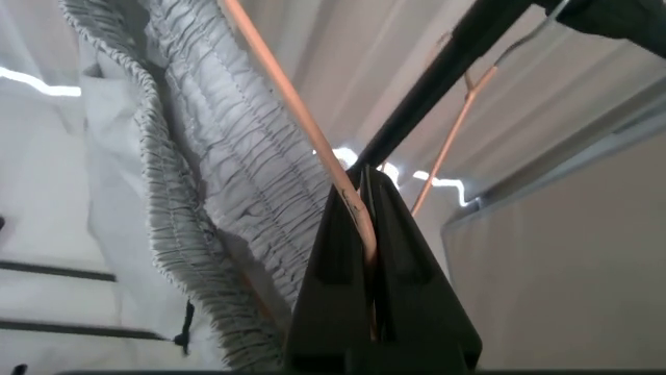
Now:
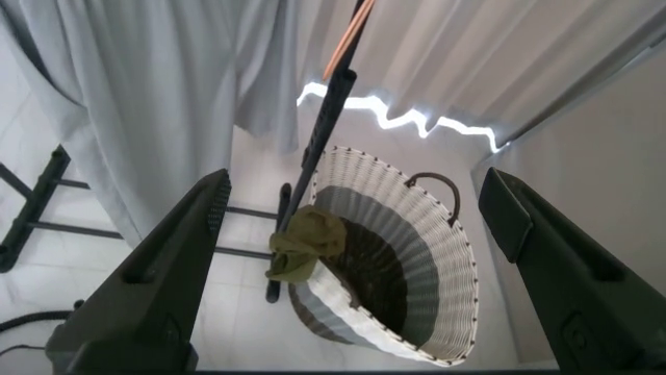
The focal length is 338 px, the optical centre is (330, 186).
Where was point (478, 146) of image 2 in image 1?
[448, 202]
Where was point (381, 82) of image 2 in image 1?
[354, 137]
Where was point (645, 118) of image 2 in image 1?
[613, 212]
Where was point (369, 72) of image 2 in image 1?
[343, 127]
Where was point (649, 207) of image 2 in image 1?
[615, 305]
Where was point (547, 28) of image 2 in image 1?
[523, 104]
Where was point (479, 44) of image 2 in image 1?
[455, 112]
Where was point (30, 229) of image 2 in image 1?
out of view
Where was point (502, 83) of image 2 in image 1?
[475, 146]
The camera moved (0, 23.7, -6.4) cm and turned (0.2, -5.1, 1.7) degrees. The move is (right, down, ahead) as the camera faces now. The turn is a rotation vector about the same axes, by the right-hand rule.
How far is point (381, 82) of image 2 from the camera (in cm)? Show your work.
Same point in image 1: (354, 137)
Lens distortion: small
Corrected for the turn = (354, 137) rotated by (-0.2, 5.1, -1.7) degrees = (383, 137)
Shift in y = 137 - 82 = 55 px
Pixels from centre = 137 - 186 = -49 px
Depth = (focal length * move down - pixels from centre * move ahead) / shift = (338 * 23.7 - (-49) * (-6.4)) / 55 = (8010.6 - 313.6) / 55 = 7697 / 55 = 139.9 cm
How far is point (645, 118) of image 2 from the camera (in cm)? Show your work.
Same point in image 1: (613, 212)
Lens distortion: too large to triangulate
Depth by eye ≈ 90.8 cm
